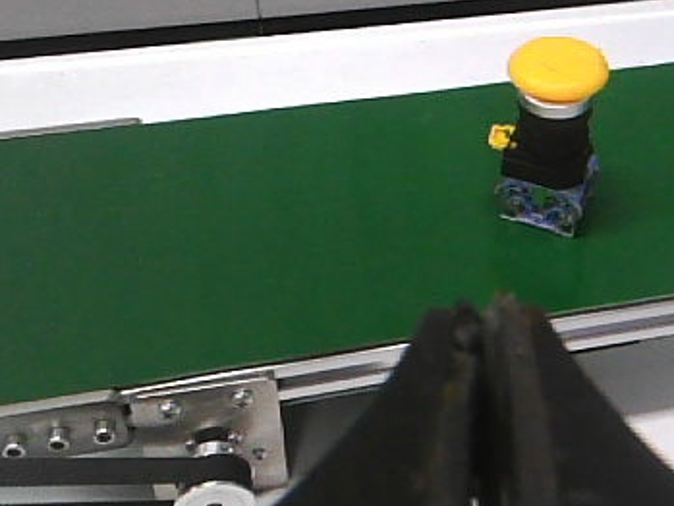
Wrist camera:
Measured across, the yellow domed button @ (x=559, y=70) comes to 3.6 cm.
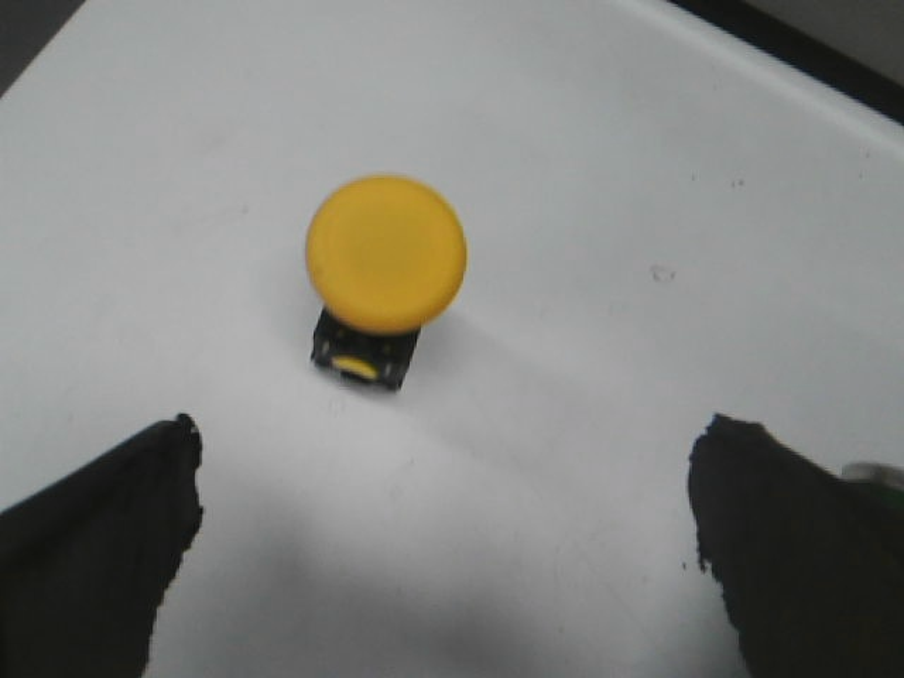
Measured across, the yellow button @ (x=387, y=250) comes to 3.7 cm.
